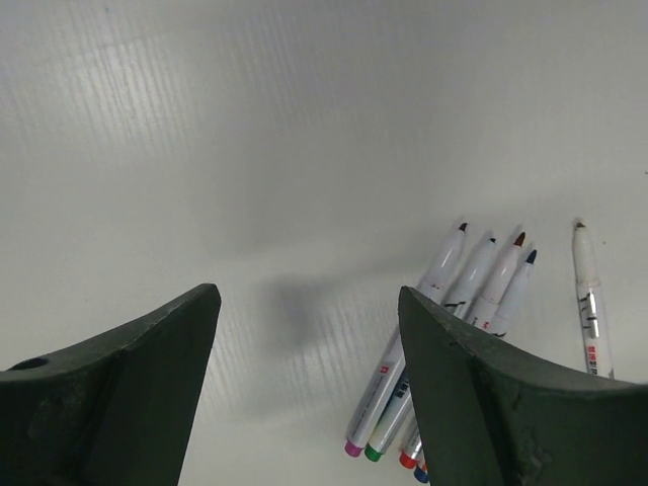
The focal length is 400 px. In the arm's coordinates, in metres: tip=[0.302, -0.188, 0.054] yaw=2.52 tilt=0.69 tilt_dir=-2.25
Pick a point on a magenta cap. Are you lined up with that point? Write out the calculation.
Magenta cap: at (351, 450)
Spot straight below the gripper: (323, 269)
Gap right in the image: about 0.015 m
Gap up in the image: about -0.096 m
Image right, in the arm's axes = (cos(yaw), sin(yaw)) = (cos(2.52), sin(2.52)) = (-0.813, 0.582)
Image up, in the arm's axes = (-sin(yaw), cos(yaw)) = (-0.582, -0.813)
Move = gap right * image right + gap up * image up = 0.015 * (-0.813, 0.582) + (-0.096) * (-0.582, -0.813) = (0.044, 0.087) m
Target = tip + move = (0.302, -0.188) + (0.044, 0.087) = (0.346, -0.101) m
Length of the move = sqrt(0.044^2 + 0.087^2) = 0.097 m
Lined up (within 0.02 m)? 0.097 >= 0.02, so no
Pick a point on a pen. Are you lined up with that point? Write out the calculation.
Pen: at (588, 284)
Spot straight below the gripper: (323, 269)
Gap right in the image: about 0.130 m
Gap up in the image: about -0.008 m
Image right, in the arm's axes = (cos(yaw), sin(yaw)) = (cos(2.52), sin(2.52)) = (-0.813, 0.582)
Image up, in the arm's axes = (-sin(yaw), cos(yaw)) = (-0.582, -0.813)
Move = gap right * image right + gap up * image up = 0.130 * (-0.813, 0.582) + (-0.008) * (-0.582, -0.813) = (-0.101, 0.082) m
Target = tip + move = (0.302, -0.188) + (-0.101, 0.082) = (0.201, -0.106) m
Length of the move = sqrt((-0.101)^2 + 0.082^2) = 0.130 m
Lined up (within 0.02 m)? 0.130 >= 0.02, so no
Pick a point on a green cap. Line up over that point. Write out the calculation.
Green cap: at (372, 455)
Spot straight below the gripper: (323, 269)
Gap right in the image: about 0.026 m
Gap up in the image: about -0.101 m
Image right, in the arm's axes = (cos(yaw), sin(yaw)) = (cos(2.52), sin(2.52)) = (-0.813, 0.582)
Image up, in the arm's axes = (-sin(yaw), cos(yaw)) = (-0.582, -0.813)
Move = gap right * image right + gap up * image up = 0.026 * (-0.813, 0.582) + (-0.101) * (-0.582, -0.813) = (0.038, 0.097) m
Target = tip + move = (0.302, -0.188) + (0.038, 0.097) = (0.340, -0.091) m
Length of the move = sqrt(0.038^2 + 0.097^2) = 0.104 m
Lined up already (within 0.02 m)? 0.104 >= 0.02, so no
